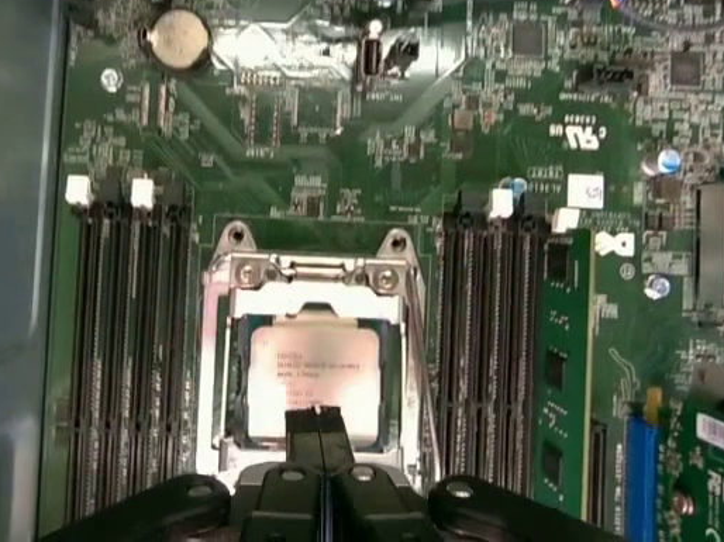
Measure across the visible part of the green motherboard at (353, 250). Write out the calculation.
True size ≈ 22.4 cm
Endpoints: (55, 247), (698, 255)
Size in the image = sqrt((698 - 55)^2 + (255 - 247)^2) = 643 px
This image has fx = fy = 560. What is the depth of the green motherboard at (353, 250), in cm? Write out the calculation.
Depth = focal length * true size / size in the image = 560 * 22.4 / 643 = 19.5 cm
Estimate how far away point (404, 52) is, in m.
0.190
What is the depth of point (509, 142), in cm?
19.6
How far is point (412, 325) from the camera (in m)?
0.190
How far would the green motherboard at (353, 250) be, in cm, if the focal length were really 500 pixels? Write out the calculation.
Depth = focal length * true size / size in the image = 500 * 22.4 / 643 = 17.4 cm
